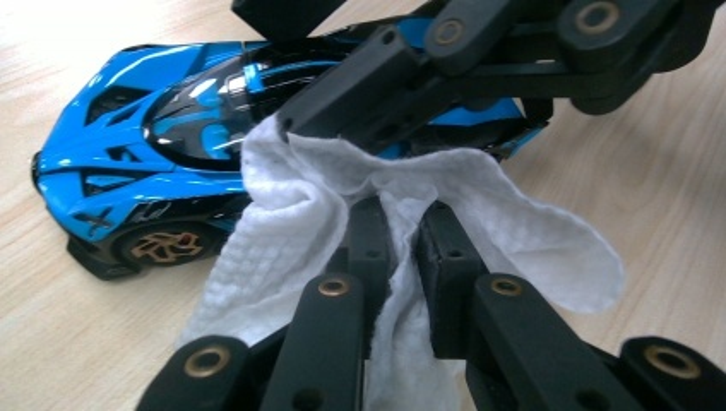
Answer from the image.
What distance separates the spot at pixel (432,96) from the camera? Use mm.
70
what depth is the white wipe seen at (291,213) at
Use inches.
3
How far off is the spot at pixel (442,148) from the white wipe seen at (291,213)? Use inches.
2
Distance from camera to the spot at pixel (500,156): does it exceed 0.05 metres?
Yes.
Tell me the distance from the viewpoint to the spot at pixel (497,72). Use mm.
63
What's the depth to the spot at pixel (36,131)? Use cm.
12
